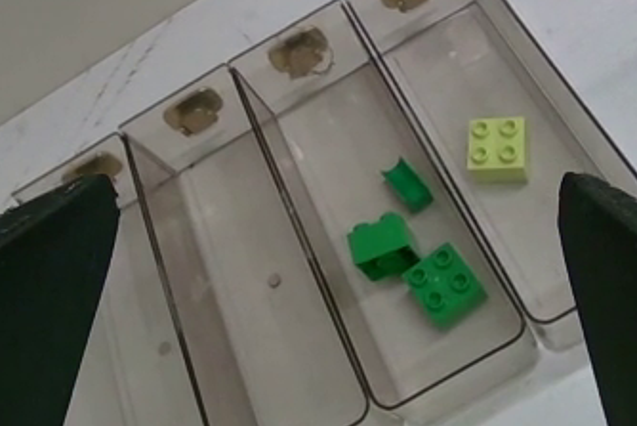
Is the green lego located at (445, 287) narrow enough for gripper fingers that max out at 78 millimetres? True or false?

True

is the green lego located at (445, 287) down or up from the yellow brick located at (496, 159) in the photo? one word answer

Down

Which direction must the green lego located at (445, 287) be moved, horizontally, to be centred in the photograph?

Left

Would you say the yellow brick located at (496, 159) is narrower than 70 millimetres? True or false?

True

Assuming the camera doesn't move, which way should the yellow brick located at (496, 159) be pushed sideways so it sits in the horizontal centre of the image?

Left

